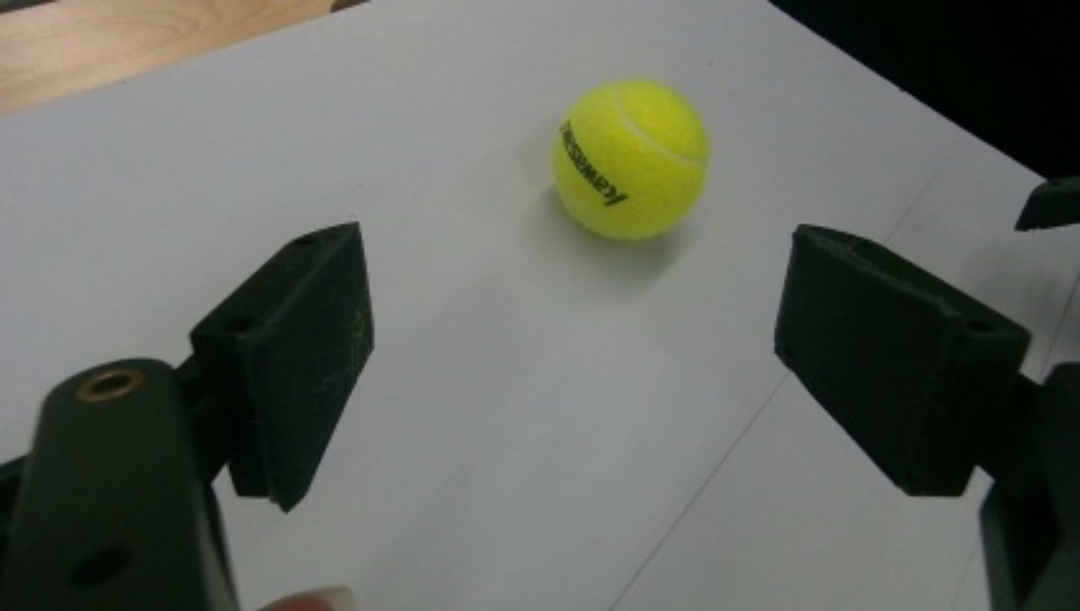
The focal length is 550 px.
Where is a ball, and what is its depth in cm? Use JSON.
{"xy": [630, 159], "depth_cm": 21.1}
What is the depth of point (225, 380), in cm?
7.2
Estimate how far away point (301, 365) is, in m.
0.080
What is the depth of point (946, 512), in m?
0.219
